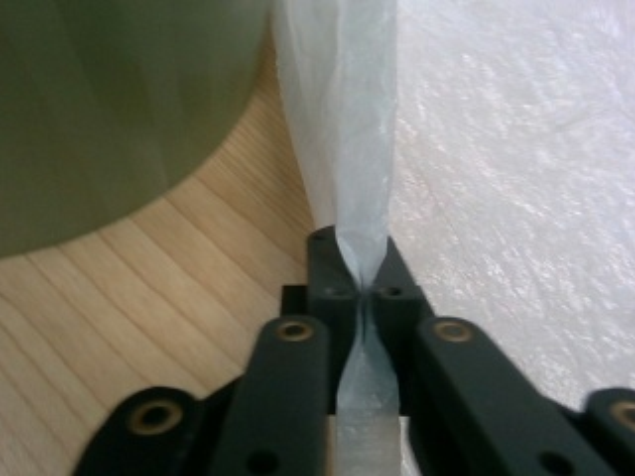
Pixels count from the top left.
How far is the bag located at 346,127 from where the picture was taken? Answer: About 4 inches
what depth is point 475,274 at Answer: About 4 inches
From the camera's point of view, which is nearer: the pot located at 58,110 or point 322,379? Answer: Point 322,379
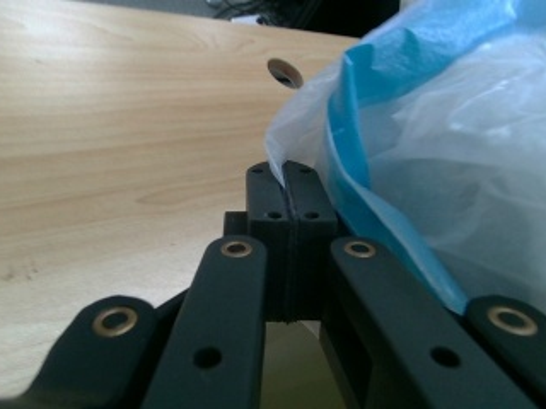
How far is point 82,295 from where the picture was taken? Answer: About 8 inches
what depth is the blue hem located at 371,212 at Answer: About 4 inches
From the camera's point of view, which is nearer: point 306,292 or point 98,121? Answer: Point 306,292
